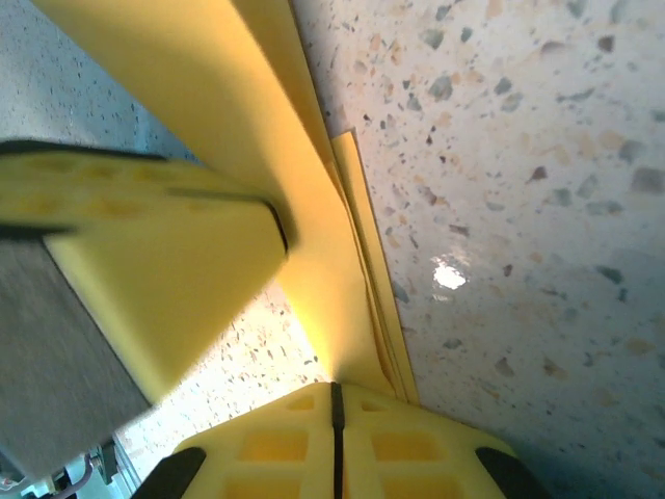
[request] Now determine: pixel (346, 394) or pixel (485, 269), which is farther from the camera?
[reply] Pixel (346, 394).
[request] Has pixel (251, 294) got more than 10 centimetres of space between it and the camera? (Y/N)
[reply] N.
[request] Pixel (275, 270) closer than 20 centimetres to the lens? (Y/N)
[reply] Y.
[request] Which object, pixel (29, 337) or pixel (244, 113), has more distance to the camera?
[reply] Pixel (244, 113).
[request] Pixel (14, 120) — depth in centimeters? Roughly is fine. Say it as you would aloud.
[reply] Thirty-one centimetres.
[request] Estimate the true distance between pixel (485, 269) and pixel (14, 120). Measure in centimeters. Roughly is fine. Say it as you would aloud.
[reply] Thirty-eight centimetres.
